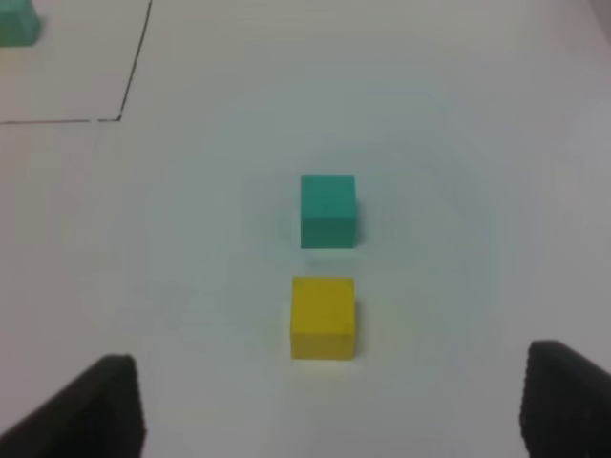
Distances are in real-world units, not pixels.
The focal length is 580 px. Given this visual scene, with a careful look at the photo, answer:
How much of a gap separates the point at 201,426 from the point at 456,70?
412mm

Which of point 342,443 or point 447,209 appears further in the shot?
point 447,209

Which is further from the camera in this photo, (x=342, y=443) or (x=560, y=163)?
(x=560, y=163)

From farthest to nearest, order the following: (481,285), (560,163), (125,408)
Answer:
(560,163)
(481,285)
(125,408)

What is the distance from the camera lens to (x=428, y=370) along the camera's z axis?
377 mm

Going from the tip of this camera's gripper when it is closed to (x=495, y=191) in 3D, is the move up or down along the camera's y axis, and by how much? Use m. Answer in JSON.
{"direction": "up", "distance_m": 0.061}

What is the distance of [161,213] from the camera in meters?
0.455

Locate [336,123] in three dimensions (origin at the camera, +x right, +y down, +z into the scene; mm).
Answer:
(26, -96, 524)

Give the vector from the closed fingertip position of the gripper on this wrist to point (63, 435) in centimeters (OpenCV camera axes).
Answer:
(-3.9, 0.1, -3.3)

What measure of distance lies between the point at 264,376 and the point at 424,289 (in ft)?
0.423

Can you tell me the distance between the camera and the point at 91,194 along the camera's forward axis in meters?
0.466

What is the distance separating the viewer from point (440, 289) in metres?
0.416

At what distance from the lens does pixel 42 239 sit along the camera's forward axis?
43.7 cm

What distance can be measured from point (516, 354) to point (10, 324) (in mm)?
335

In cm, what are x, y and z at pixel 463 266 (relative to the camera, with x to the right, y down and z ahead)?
(11.5, 2.7, 42.9)

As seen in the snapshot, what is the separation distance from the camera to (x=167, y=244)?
43.6 centimetres

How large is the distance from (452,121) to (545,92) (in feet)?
0.338

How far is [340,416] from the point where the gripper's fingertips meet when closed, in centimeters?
25.2

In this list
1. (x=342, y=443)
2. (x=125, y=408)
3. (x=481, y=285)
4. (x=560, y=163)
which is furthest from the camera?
(x=560, y=163)

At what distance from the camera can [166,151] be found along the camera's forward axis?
0.498 meters

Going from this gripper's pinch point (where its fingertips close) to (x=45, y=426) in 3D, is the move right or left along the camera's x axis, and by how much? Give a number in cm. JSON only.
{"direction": "left", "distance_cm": 4.2}

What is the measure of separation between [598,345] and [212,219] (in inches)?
11.30

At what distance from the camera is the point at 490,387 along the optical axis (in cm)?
37.1

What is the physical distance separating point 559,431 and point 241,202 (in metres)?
0.377

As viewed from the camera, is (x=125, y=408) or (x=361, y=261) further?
(x=361, y=261)

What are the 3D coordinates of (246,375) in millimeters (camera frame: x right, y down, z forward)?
(-39, 93, 373)

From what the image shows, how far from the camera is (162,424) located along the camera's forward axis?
35.2 centimetres
